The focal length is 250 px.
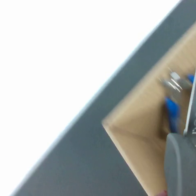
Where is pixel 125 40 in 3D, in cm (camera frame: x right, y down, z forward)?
(5.4, -11.3, 49.2)

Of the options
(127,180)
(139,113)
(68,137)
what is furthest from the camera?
(68,137)

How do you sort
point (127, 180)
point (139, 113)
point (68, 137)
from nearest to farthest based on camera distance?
1. point (139, 113)
2. point (127, 180)
3. point (68, 137)

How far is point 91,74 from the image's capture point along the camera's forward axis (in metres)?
0.539

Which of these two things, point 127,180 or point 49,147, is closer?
point 127,180

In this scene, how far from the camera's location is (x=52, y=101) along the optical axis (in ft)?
1.817

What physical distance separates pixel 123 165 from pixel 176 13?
27.9 cm

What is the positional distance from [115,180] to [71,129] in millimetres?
152

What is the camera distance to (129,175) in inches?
16.06

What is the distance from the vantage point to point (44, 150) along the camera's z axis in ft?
1.837

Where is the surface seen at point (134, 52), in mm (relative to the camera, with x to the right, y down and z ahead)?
(70, -86, 469)

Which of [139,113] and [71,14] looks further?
[71,14]

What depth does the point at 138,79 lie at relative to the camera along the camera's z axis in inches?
17.64

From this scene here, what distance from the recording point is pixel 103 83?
0.500 metres

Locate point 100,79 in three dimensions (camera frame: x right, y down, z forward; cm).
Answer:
(0.5, -3.7, 51.0)

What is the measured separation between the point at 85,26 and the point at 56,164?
0.954ft

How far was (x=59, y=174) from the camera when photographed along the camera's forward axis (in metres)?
0.513

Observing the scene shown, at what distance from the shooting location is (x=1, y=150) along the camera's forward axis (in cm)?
57.5

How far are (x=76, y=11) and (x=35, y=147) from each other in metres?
0.319

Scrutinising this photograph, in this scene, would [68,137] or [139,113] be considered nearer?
[139,113]

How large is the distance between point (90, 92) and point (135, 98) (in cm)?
23.1

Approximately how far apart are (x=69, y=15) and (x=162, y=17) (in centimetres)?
17.2

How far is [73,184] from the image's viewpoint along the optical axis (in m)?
0.481
